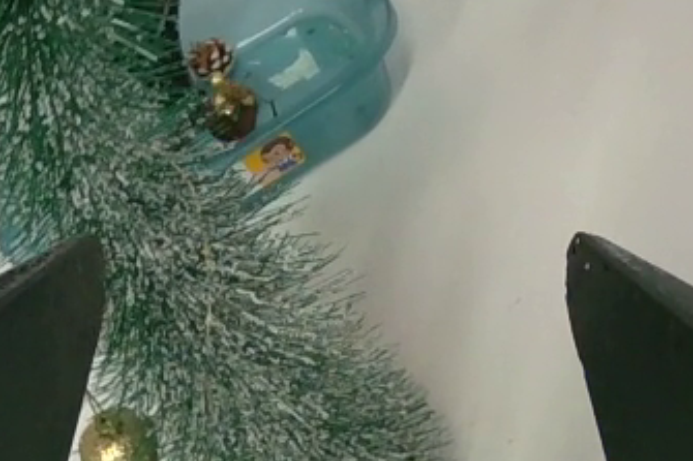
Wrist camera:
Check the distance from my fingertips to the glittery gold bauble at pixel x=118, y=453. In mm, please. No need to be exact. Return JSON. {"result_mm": 272}
